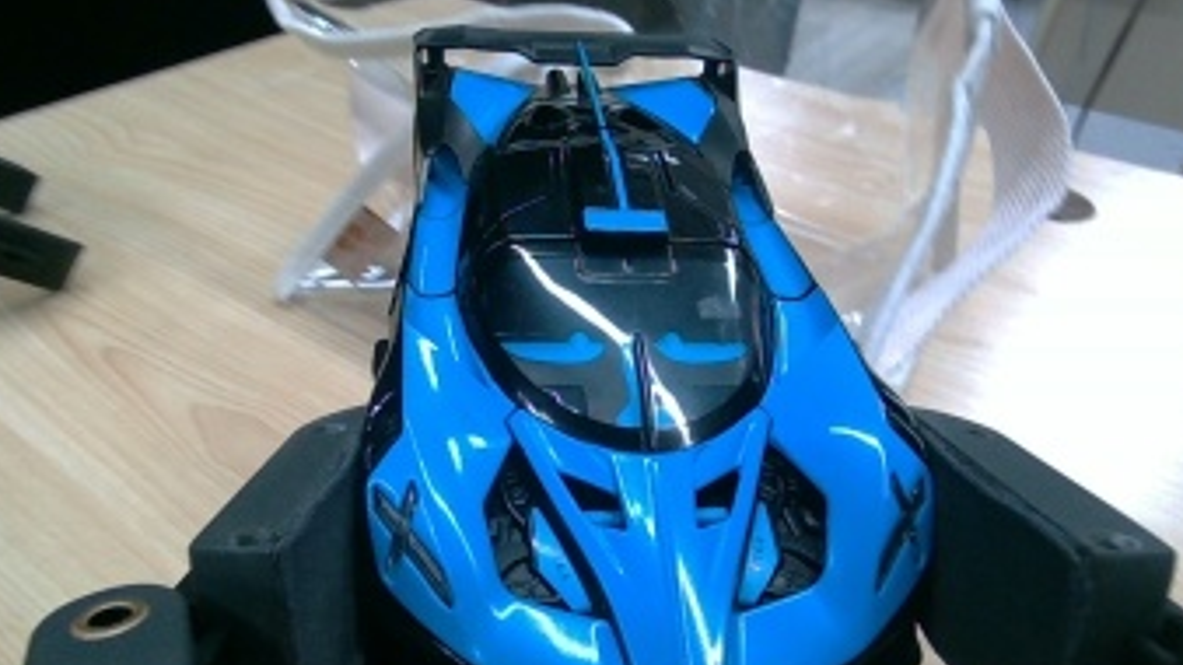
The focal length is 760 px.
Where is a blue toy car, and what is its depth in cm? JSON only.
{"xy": [652, 498], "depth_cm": 7.7}
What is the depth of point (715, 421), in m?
0.08
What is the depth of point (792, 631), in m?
0.07
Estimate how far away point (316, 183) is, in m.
0.42
